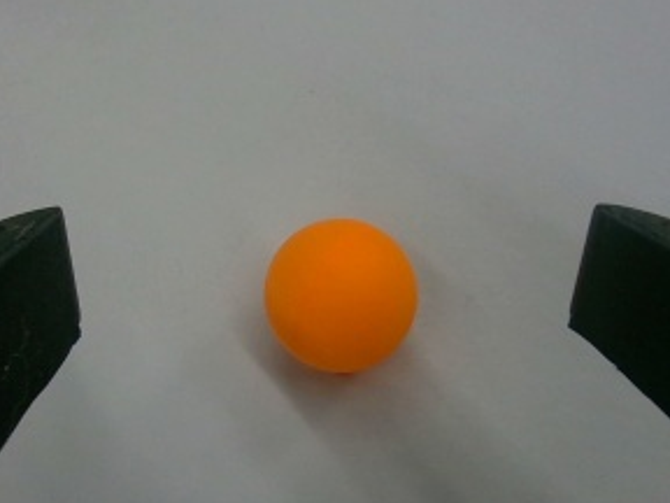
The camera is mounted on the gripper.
Operator: Check whether the ball measures more than 2.1 cm from side to side.
A: Yes B: No
Robot: A
Operator: what is distance of the ball to the camera
A: 41.9 cm B: 22.6 cm C: 12.2 cm D: 77.6 cm
Robot: C
